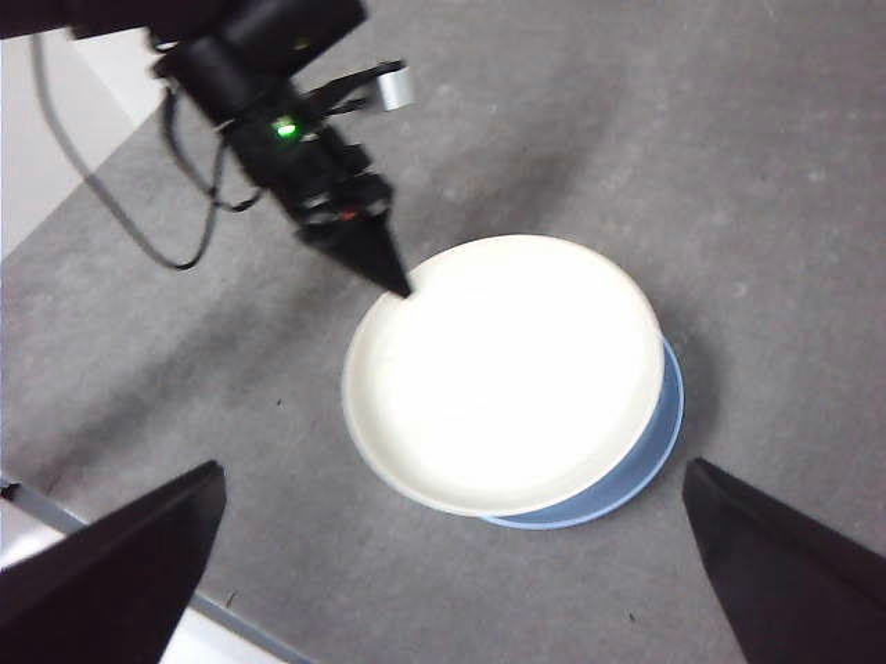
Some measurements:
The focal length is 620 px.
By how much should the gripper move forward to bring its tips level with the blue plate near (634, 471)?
Approximately 24 centimeters.
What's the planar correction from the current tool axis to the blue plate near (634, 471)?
12 centimeters right / 16 centimeters down.
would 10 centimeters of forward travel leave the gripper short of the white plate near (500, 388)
Yes.
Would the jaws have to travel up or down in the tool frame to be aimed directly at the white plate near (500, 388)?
Down.
